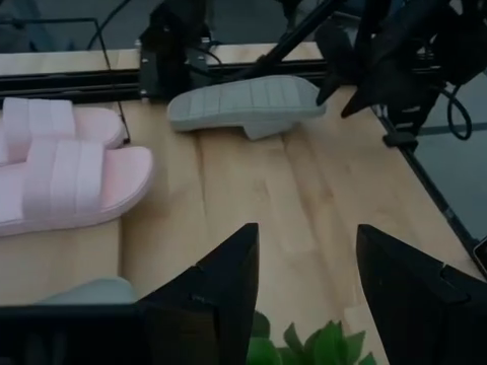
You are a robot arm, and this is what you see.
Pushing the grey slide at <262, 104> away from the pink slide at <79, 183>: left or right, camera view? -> Right
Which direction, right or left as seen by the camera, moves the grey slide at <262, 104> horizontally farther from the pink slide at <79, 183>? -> Right
